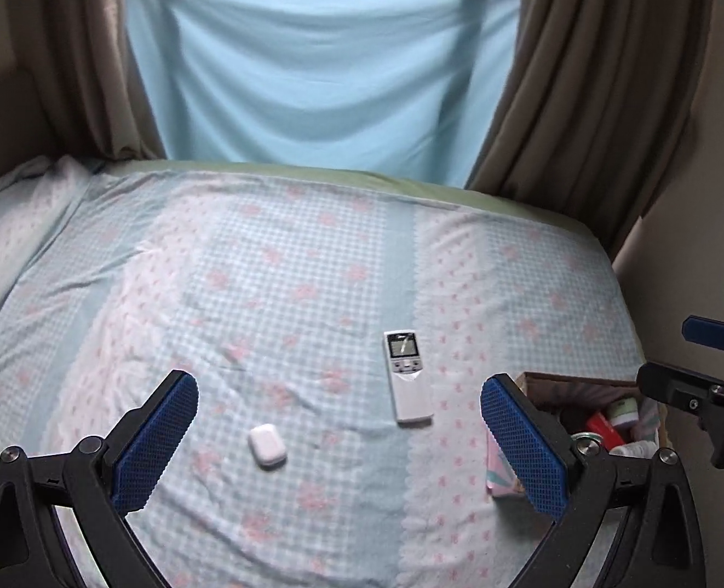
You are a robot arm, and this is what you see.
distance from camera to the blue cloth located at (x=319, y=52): 78.9 centimeters
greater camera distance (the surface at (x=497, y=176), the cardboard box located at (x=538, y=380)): the surface at (x=497, y=176)
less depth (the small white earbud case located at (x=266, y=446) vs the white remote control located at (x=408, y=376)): the small white earbud case
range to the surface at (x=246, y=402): 46.9 centimeters
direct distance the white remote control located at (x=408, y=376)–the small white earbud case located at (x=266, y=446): 23.7 centimeters
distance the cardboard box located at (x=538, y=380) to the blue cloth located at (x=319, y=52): 97.1 centimeters
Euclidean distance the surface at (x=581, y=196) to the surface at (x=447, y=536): 98.2 centimeters
